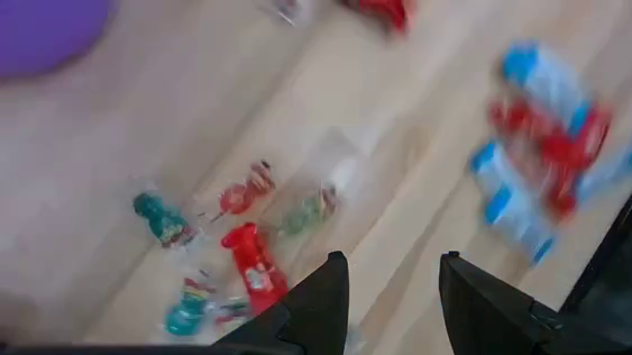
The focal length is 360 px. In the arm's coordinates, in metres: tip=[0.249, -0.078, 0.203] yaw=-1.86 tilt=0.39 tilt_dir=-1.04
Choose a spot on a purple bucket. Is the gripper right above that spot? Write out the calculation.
Purple bucket: pixel (51, 28)
Going straight down, the gripper lands at: (307, 213)
Offset right in the image ≈ -0.176 m
Offset up in the image ≈ 0.132 m
Image right, in the arm's axes = (cos(yaw), sin(yaw)) = (cos(-1.86), sin(-1.86)) = (-0.285, -0.958)
Image up, in the arm's axes = (-sin(yaw), cos(yaw)) = (0.958, -0.285)
Move = offset right * image right + offset up * image up = -0.176 * (-0.285, -0.958) + 0.132 * (0.958, -0.285) = (0.177, 0.131) m
Goal = tip + move = (0.249, -0.078) + (0.177, 0.131) = (0.426, 0.053) m
Distance to move = sqrt(0.177^2 + 0.131^2) = 0.220 m
Lined up (within 0.02 m)? 0.220 >= 0.02, so no
